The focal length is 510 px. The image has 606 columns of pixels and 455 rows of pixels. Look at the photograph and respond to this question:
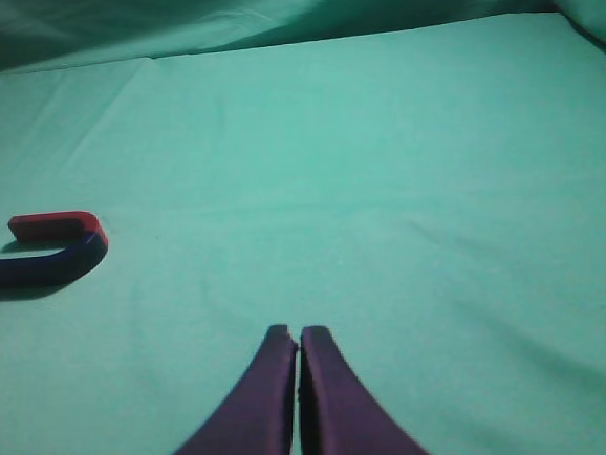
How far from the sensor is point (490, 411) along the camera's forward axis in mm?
239

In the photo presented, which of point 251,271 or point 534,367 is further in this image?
point 251,271

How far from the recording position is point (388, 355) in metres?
0.27

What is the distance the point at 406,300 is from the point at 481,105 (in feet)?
0.81

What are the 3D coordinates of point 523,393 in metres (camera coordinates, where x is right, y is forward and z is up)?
(0.102, 0.244, -0.077)

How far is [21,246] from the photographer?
0.39 m

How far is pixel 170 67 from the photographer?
65.3 cm

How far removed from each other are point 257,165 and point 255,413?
0.37 meters

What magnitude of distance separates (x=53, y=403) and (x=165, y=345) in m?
0.06

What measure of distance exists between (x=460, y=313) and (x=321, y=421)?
0.22 meters

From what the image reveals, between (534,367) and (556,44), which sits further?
(556,44)

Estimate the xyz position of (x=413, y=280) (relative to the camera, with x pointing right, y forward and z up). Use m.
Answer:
(0.066, 0.308, -0.031)

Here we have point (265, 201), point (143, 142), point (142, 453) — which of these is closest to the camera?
point (142, 453)

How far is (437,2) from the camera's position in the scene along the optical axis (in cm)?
64.4

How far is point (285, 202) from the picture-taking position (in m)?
0.39

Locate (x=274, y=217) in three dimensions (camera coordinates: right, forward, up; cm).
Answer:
(-2.1, 37.5, 0.7)

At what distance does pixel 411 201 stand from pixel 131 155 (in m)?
0.27

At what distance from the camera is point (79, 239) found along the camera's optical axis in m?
0.38

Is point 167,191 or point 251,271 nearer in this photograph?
point 251,271

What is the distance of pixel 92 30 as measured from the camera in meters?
0.70

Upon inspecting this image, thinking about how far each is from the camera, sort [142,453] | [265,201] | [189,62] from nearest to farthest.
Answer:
[142,453] → [265,201] → [189,62]

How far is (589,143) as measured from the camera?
0.40 metres

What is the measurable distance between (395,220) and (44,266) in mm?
236
